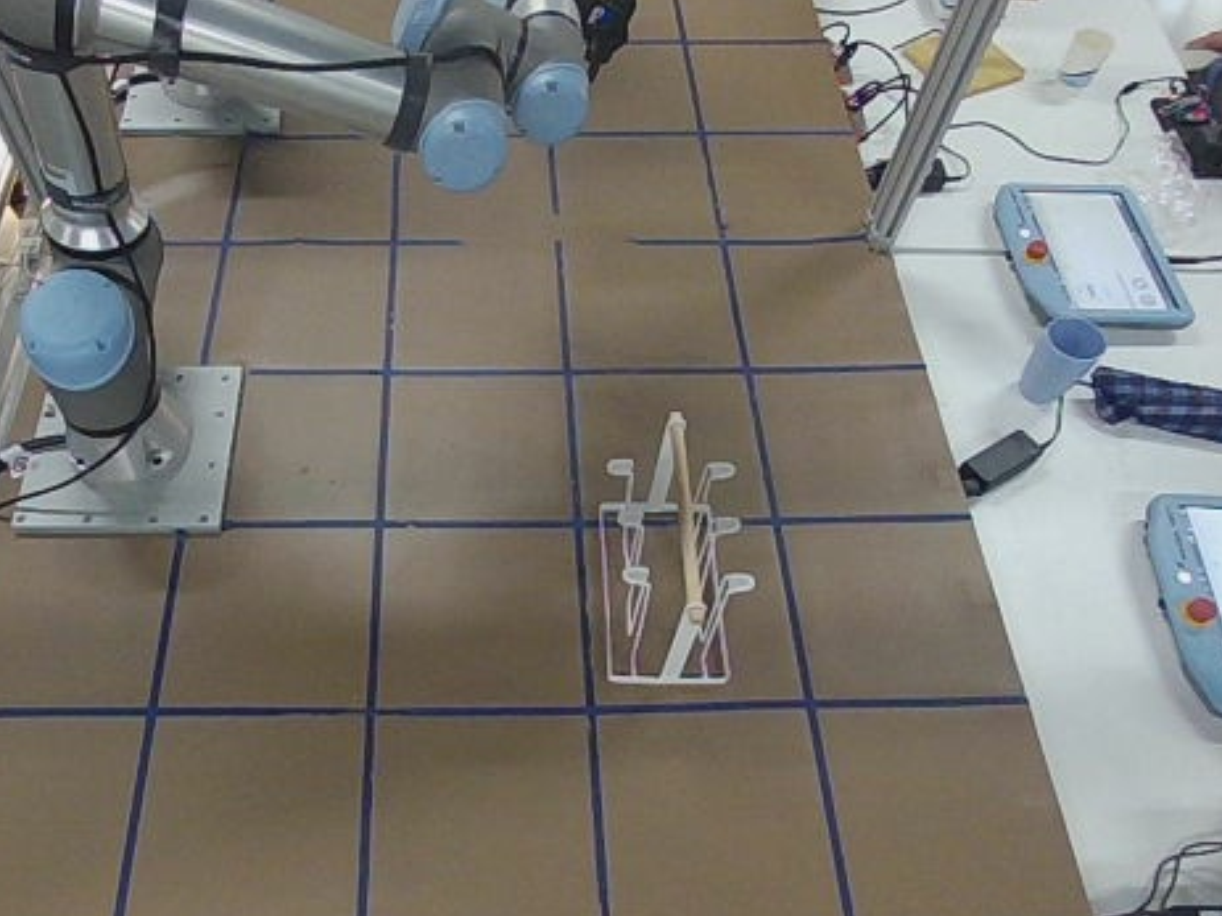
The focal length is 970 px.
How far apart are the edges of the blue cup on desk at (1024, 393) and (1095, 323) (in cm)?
13.0
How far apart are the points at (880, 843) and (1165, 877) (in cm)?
33.4
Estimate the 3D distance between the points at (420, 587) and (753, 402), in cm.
50.9
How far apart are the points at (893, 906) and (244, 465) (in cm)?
88.6
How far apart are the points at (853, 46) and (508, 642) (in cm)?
135.2
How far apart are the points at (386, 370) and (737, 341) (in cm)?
48.1
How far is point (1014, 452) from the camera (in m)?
1.294
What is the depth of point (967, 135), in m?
1.645
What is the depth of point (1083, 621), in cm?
119.5
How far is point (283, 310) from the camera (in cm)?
135.4
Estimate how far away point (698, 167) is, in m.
1.498
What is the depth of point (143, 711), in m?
1.064
